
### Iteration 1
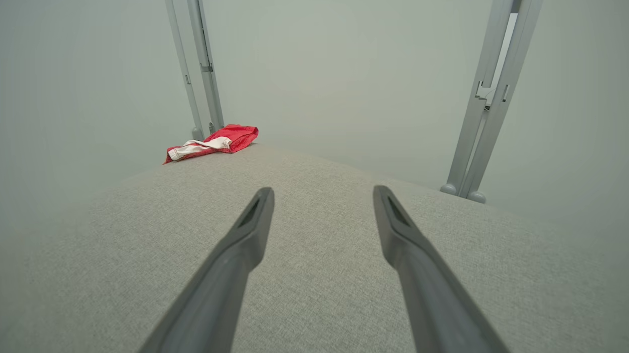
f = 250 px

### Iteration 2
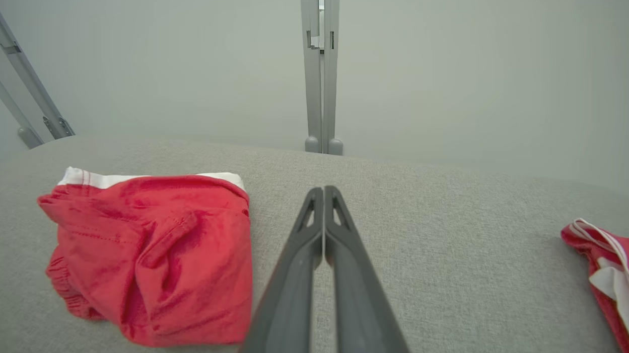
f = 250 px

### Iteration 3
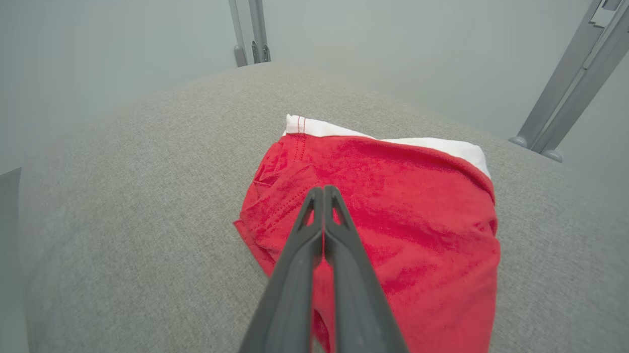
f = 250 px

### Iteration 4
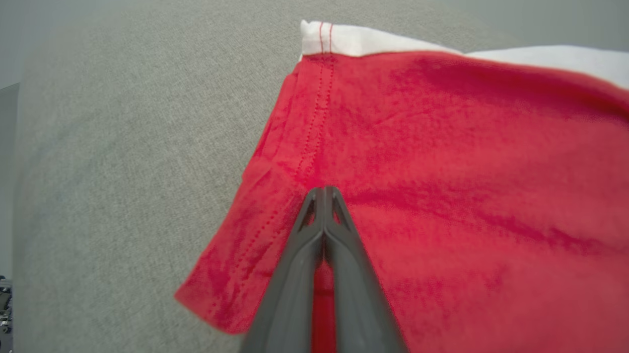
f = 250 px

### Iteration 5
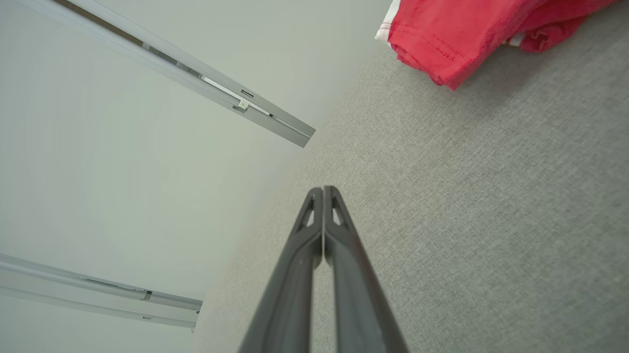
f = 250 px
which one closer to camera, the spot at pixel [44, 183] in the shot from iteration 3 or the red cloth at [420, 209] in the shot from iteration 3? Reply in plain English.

Looks like the red cloth at [420, 209] in the shot from iteration 3.

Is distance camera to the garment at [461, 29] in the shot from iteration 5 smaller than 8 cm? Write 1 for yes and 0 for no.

0

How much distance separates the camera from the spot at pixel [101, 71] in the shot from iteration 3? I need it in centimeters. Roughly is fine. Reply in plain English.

The spot at pixel [101, 71] in the shot from iteration 3 sits about 77 cm away.

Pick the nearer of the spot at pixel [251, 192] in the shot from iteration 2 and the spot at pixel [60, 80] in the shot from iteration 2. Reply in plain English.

That's the spot at pixel [251, 192] in the shot from iteration 2.

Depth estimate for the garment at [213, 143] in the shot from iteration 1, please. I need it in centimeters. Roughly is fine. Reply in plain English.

The camera is 55 cm from the garment at [213, 143] in the shot from iteration 1.

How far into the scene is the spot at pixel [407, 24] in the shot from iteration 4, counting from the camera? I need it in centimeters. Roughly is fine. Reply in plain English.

The depth is 24 cm.

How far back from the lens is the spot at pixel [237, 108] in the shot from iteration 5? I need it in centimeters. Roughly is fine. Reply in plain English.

About 72 cm from the camera.

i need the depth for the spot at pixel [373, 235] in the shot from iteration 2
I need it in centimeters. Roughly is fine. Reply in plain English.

Maybe 25 cm.

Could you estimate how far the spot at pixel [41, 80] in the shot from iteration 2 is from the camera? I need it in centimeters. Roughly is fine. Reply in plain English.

Roughly 83 cm.

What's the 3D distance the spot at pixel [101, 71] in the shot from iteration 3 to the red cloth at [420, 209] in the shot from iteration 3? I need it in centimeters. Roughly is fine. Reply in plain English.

It comes to 103 cm.

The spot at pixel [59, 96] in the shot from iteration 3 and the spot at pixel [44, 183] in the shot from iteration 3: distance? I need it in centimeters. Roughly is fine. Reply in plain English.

~69 cm

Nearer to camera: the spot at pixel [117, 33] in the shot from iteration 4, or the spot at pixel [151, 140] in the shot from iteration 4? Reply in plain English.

The spot at pixel [151, 140] in the shot from iteration 4, I think.

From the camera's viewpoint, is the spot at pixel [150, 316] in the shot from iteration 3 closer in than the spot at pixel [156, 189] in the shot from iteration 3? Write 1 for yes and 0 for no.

1

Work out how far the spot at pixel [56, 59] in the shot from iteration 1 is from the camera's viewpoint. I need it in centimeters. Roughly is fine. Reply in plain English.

Depth: 69 cm.

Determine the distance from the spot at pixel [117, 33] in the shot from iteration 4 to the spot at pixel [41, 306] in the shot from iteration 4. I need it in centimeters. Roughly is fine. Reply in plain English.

Around 26 cm.

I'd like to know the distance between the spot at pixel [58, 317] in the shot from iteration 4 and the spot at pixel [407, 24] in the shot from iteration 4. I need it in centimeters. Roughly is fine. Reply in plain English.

It comes to 34 cm.

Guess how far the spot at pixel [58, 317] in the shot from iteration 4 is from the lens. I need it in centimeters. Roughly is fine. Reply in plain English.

The camera is 12 cm from the spot at pixel [58, 317] in the shot from iteration 4.

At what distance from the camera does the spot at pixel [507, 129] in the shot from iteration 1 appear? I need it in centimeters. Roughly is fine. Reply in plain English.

It's 54 cm away.

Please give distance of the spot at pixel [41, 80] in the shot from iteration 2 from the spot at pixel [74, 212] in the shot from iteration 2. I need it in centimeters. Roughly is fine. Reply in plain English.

They're about 109 cm apart.

